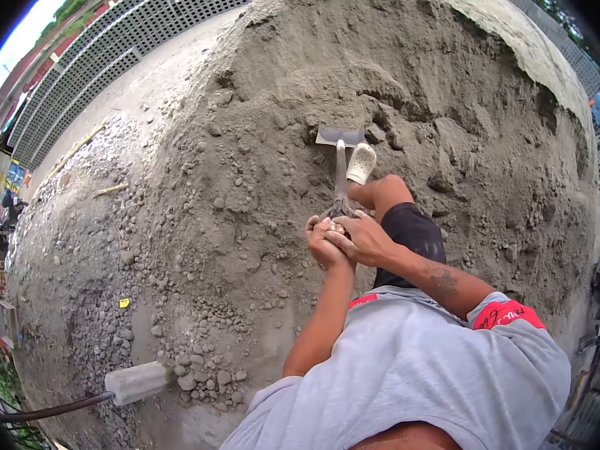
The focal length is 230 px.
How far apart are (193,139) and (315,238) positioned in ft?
3.330

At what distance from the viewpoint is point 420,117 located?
1.047 m

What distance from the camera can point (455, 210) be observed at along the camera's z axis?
1151 mm

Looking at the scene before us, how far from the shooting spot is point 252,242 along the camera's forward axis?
50.81 inches

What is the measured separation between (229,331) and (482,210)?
174.4 centimetres

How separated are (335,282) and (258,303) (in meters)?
1.074

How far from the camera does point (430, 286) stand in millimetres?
338

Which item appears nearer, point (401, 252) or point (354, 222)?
point (401, 252)

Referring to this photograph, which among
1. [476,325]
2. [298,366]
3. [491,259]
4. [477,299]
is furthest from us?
[491,259]

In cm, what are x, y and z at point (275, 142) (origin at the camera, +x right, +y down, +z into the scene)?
(-12.8, -43.0, 113.8)

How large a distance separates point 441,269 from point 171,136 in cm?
155.8

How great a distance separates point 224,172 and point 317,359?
3.399 ft

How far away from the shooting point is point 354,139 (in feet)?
3.368

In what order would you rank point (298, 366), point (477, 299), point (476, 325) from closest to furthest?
1. point (476, 325)
2. point (477, 299)
3. point (298, 366)

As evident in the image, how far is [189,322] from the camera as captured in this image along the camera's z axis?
4.520 feet

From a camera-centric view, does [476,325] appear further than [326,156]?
No

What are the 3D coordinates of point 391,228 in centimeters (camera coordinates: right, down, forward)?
(21.4, 0.7, 51.3)

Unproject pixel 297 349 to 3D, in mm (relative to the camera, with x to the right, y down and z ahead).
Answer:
(-4, 220, 366)

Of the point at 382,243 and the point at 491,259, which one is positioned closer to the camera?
the point at 382,243

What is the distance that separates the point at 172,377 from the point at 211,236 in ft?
3.720

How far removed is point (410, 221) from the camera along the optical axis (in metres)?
0.490

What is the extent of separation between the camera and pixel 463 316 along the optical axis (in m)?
0.299

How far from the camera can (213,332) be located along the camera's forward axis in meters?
1.333
